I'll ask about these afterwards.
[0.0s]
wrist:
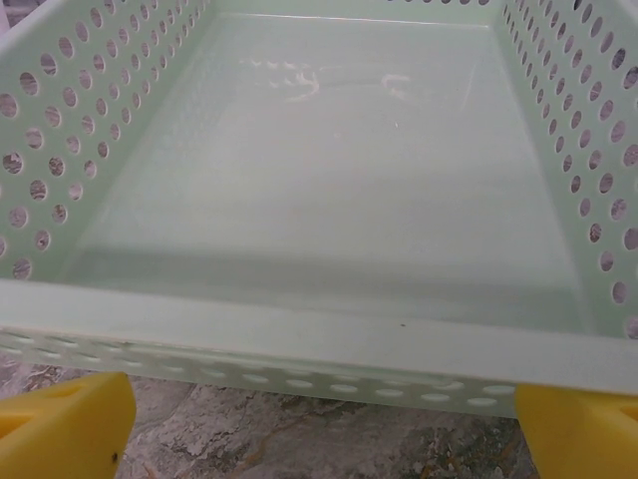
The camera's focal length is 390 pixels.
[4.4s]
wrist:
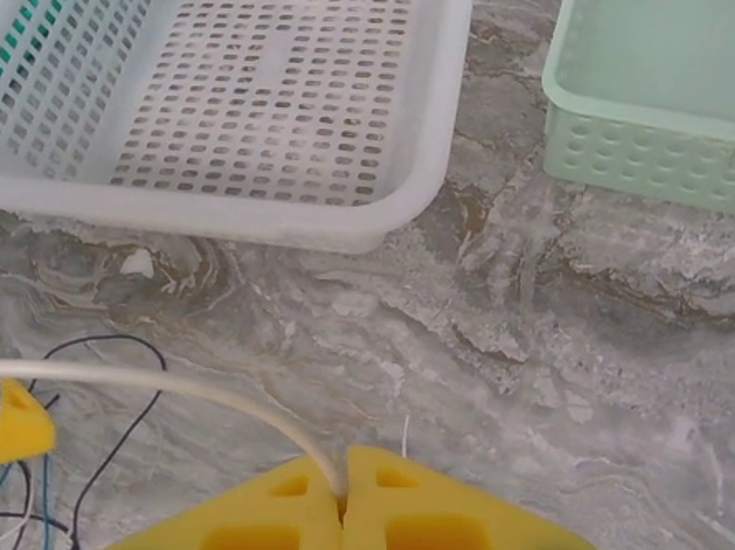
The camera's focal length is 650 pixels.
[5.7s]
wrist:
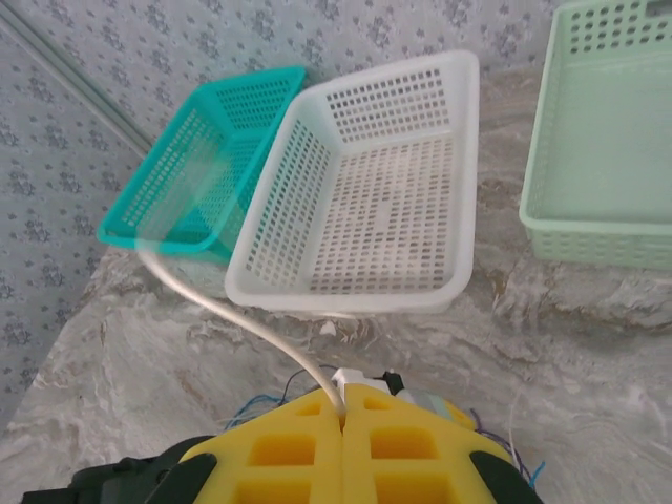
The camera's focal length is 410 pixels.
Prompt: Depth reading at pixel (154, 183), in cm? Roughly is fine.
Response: 69 cm.

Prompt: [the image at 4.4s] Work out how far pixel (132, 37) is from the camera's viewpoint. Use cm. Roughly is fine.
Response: 43 cm.

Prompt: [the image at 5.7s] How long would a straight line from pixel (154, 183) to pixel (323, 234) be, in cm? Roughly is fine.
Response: 33 cm.

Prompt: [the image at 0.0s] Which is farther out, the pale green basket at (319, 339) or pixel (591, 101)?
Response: Pixel (591, 101).

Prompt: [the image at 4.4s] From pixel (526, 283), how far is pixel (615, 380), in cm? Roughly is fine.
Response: 6 cm.

